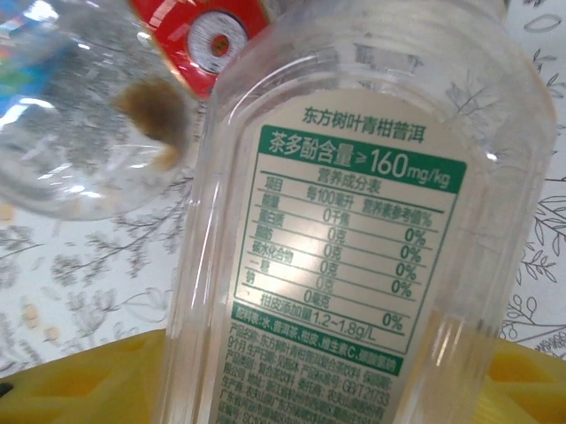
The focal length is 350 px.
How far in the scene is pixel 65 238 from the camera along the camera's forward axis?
0.183 meters

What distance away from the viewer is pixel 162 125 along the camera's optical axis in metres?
0.158

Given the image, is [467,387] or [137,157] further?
[137,157]

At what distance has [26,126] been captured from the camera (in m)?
0.189

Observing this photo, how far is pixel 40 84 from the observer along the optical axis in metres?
0.156

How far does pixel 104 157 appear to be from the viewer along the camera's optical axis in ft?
0.561

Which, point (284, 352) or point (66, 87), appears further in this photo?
point (66, 87)

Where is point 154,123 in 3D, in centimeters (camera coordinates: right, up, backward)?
(-6.1, 4.1, -15.9)

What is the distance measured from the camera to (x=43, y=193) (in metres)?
0.187

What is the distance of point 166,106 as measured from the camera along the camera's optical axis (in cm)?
15.7

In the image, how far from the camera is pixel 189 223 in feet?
0.511

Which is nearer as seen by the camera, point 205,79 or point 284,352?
point 284,352

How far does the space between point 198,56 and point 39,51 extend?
0.099 metres

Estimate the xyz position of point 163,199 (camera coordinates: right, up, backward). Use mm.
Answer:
(-57, 6, -160)

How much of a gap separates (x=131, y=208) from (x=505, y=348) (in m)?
0.157

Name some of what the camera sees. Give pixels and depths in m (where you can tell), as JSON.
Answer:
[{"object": "clear bottle", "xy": [354, 221]}, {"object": "red label", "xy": [212, 35], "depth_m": 0.098}]

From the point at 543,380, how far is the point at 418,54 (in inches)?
3.84

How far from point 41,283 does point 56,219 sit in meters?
0.039
